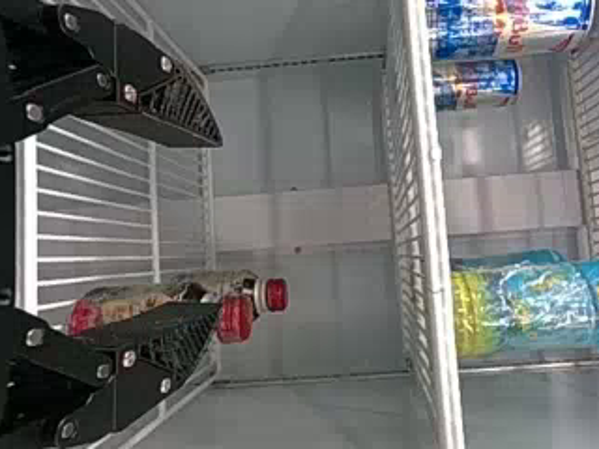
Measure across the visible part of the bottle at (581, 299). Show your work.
Physical size ≈ 6.3 cm
Opposite edges: (579, 262), (585, 346)
Size in the image = √((585 - 579)² + (346 - 262)²) = 84 px
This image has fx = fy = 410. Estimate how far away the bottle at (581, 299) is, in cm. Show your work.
Distance from the camera = focal length × physical size / size in the image = 410 × 6.3 / 84 = 30.8 cm
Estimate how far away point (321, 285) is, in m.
0.624
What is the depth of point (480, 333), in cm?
29.8
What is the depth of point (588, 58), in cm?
56.2
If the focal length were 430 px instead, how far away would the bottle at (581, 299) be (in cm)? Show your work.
Distance from the camera = focal length × physical size / size in the image = 430 × 6.3 / 84 = 32.2 cm
